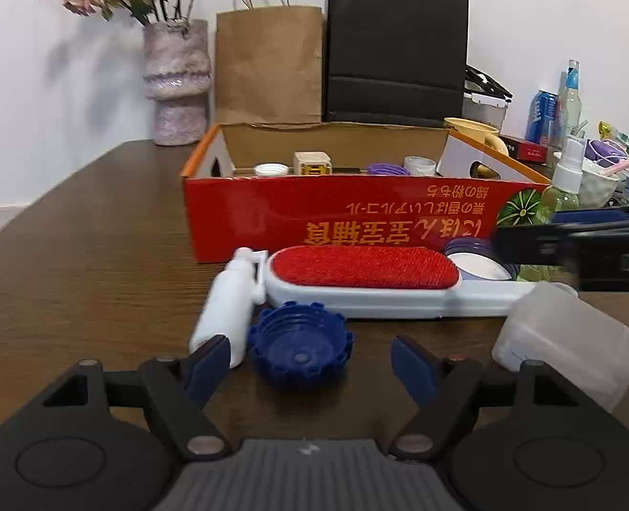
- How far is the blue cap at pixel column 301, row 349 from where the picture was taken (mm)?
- I'd say 178 millimeters.
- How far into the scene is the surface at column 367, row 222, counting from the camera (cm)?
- 27.0 centimeters.
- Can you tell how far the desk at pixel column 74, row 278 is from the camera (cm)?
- 24.7 centimeters or so.
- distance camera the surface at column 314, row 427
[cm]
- Roughly 15.6 centimeters.
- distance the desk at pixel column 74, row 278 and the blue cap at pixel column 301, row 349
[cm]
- Straight line: 20.5 centimeters.
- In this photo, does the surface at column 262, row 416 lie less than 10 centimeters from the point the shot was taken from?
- no
